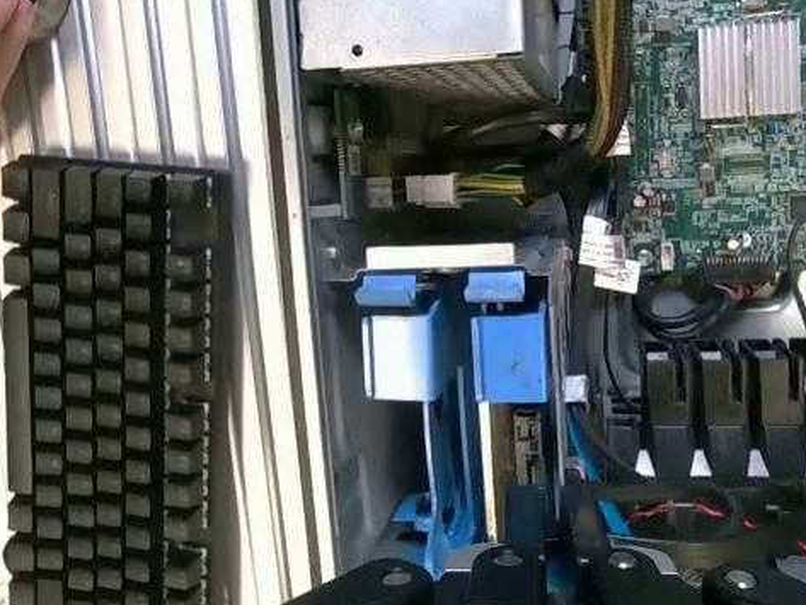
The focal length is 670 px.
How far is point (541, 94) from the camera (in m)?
0.262
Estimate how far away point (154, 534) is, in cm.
36.4
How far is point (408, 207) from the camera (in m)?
0.249
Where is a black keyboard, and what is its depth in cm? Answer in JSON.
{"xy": [116, 360], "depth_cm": 35.8}
